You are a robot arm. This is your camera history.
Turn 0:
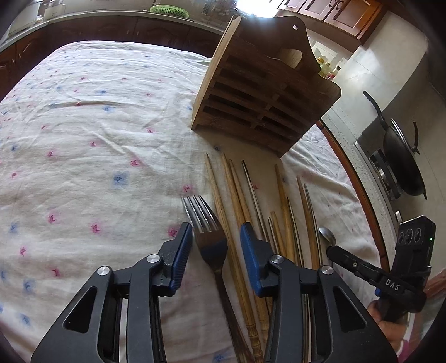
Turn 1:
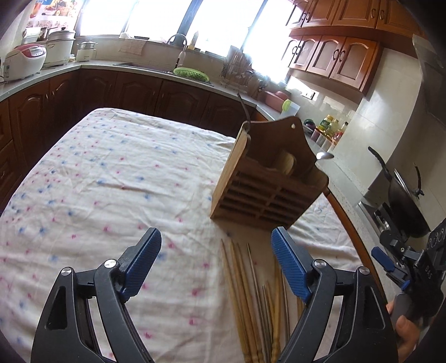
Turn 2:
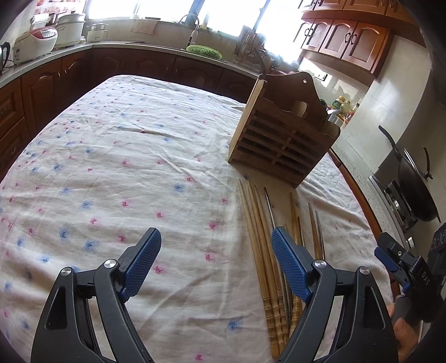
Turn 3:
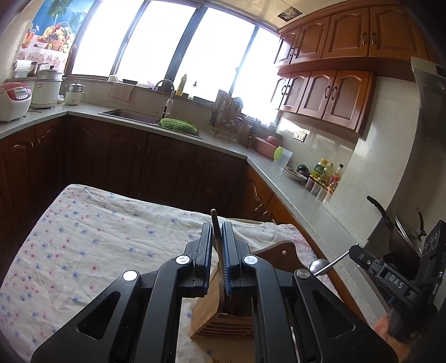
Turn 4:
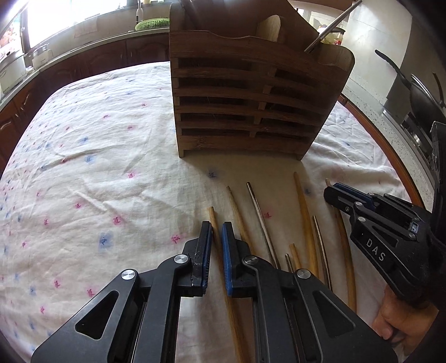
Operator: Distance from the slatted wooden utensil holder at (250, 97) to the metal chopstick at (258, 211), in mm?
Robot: 91 millimeters
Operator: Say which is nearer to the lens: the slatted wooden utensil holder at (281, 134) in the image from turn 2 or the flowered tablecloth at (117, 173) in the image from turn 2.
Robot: the flowered tablecloth
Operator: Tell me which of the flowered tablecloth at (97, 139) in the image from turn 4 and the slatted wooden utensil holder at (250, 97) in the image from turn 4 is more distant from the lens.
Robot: the flowered tablecloth
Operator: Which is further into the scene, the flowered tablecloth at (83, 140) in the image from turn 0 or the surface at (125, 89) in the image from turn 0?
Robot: the surface at (125, 89) in the image from turn 0
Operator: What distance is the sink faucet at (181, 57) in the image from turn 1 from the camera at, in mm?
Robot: 1196 millimeters
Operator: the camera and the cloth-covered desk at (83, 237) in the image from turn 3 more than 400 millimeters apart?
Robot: no
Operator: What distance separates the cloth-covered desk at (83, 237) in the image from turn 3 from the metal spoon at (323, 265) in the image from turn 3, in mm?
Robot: 428 millimeters
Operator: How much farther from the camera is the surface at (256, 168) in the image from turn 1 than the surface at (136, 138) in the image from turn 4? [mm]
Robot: 36 millimeters
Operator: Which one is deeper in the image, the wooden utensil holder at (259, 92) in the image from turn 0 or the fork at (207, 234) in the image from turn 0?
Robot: the wooden utensil holder
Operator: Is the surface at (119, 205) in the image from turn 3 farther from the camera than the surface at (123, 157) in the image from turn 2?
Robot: yes
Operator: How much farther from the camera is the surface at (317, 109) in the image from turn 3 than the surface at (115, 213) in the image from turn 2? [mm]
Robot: 793 millimeters
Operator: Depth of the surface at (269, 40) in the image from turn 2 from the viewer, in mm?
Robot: 1300 millimeters
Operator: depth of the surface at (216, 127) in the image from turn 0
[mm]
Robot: 195 millimeters
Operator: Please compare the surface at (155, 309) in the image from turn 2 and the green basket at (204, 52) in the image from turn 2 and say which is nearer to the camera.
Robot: the surface at (155, 309) in the image from turn 2
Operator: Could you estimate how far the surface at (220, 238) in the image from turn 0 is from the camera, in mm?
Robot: 127 millimeters
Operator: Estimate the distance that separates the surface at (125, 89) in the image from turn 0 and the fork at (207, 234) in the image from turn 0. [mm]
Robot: 206 millimeters
